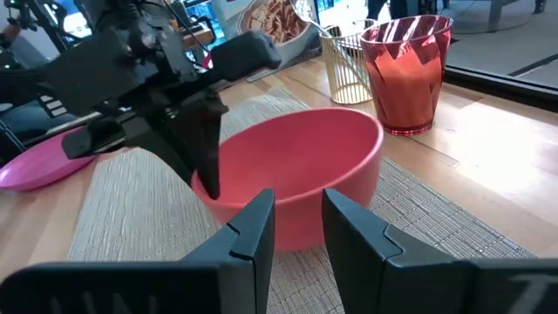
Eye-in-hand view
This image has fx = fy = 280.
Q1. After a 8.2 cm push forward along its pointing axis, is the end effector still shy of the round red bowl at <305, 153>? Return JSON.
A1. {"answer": true}

